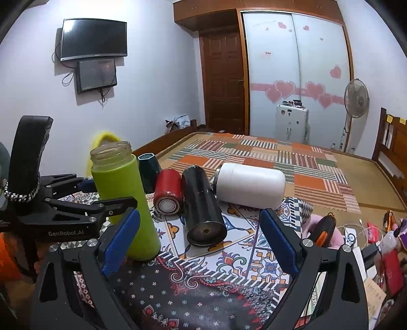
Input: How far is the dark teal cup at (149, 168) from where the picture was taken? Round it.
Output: 38 centimeters
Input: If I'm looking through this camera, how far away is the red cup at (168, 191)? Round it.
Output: 30 centimeters
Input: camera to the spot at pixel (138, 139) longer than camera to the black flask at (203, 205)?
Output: Yes
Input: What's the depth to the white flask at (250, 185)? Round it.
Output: 28 centimeters
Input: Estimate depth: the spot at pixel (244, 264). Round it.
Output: 20 centimeters
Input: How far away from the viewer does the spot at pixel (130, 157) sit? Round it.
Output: 17 centimeters
